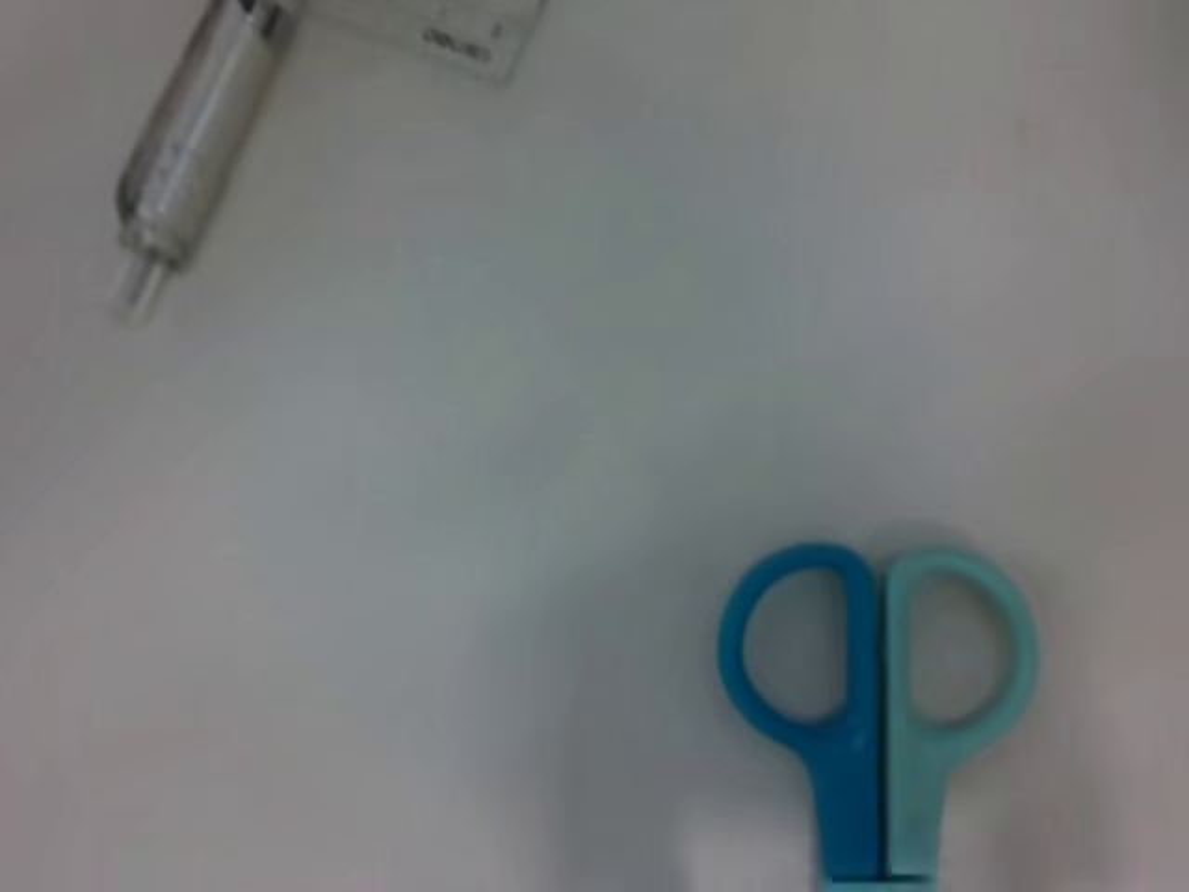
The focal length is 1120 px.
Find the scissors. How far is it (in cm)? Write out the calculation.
Position in the image: (877, 760)
Edge pixels: (745, 718), (1017, 718)
Size in pixels = 1017 - 745 = 272 px
True size ≈ 4.5 cm
Depth = focal length × true size / size in pixels = 1120 × 4.5 / 272 = 18.5 cm
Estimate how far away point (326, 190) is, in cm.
20.0
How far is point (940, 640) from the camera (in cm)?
19.2
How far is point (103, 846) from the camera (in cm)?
18.9
